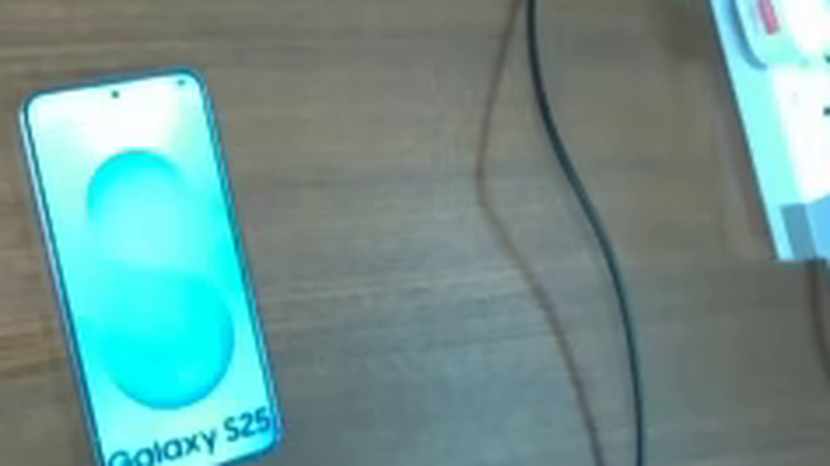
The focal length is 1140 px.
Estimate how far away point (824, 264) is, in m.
0.600
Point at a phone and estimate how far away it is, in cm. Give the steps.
Location: (120, 134)
Opposite edges: (57, 300), (242, 260)
Apparent span = √((242 - 57)² + (300 - 260)²) = 189 px
Real span ≈ 7.0 cm
Distance = focal length · real span / apparent span = 1140 · 7.0 / 189 = 42.2 cm
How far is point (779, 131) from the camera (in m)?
0.567
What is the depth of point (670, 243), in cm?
55.0
